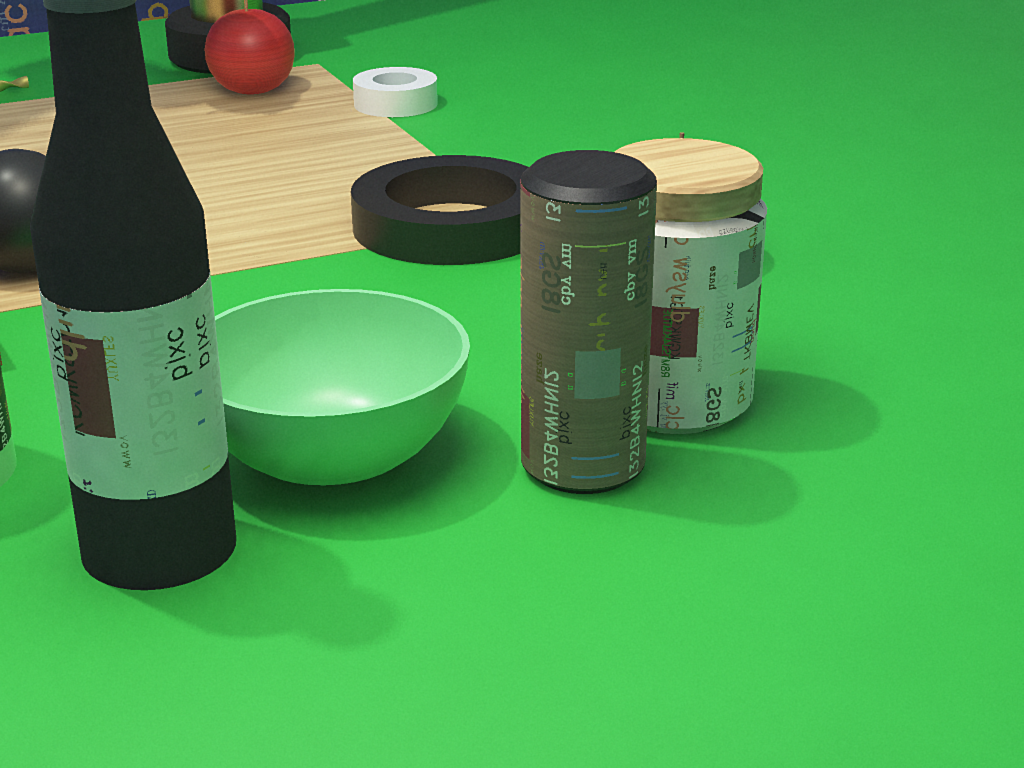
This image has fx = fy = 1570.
**Question:** Between the jar @ x=703, y=281 and the can @ x=586, y=318, what's the distance?
**Answer:** 7 cm

**Question:** How far would I have to move to get from pixel x=128, y=422 to pixel x=727, y=214 in a straight line?
**Answer:** 26 cm

**Question:** Please tell me the depth of the jar @ x=703, y=281 as seen from the camera.
**Answer:** 66 cm

**Question:** please estimate depth for pixel x=128, y=422
**Answer:** 56 cm

**Question:** Please determine whether pixel x=146, y=367 is closer to the camera than pixel x=727, y=214. Answer yes or no.
**Answer:** yes

**Question:** Camera distance of the can @ x=586, y=318?
**Answer:** 61 cm

**Question:** Say the depth of pixel x=236, y=463.
**Answer:** 67 cm

